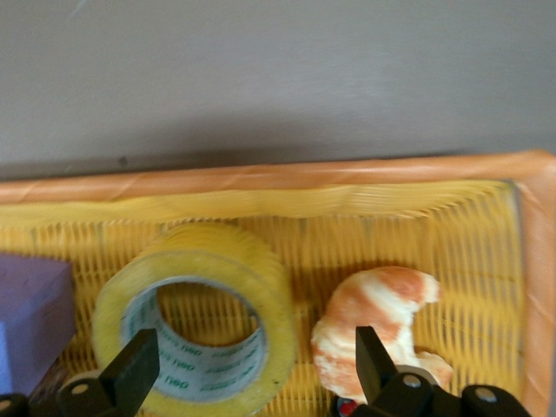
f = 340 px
The straight-line distance between the gripper tips and the yellow basket at (467, 221) is 128 mm.
The z-distance from the camera to the tape at (232, 380) is 208 mm.
To point right at the tape at (232, 380), the image-frame shift for the gripper is down.
To line up with the tape at (232, 380), the gripper must shift left.
